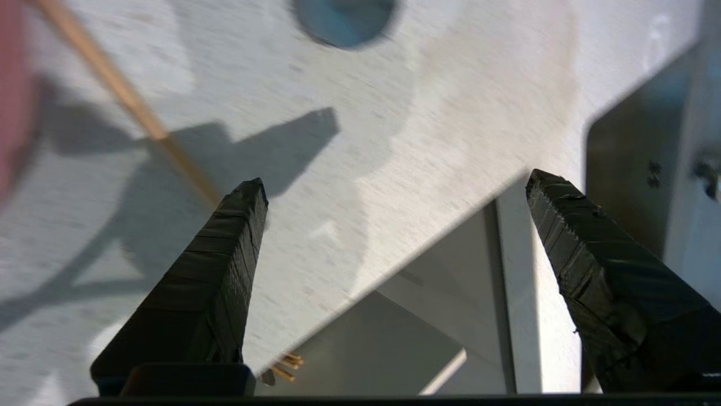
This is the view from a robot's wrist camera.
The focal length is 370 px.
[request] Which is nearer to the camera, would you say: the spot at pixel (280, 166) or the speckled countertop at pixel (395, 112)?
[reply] the spot at pixel (280, 166)
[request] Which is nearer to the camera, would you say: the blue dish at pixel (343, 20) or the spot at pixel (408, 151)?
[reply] the blue dish at pixel (343, 20)
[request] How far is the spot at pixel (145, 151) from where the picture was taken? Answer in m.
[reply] ~0.145 metres
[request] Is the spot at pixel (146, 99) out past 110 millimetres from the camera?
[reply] yes
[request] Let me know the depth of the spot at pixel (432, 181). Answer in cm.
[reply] ~24.2 centimetres
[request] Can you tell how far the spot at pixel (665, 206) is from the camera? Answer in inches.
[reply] ~28.2 inches
